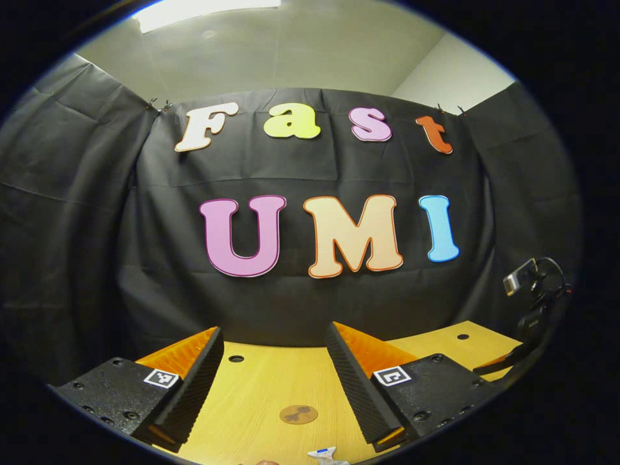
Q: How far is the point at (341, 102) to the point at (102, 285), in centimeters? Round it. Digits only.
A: 143
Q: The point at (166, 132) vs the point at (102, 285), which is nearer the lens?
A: point at (102, 285)
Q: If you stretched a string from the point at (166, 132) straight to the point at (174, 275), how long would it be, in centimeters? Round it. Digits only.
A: 83
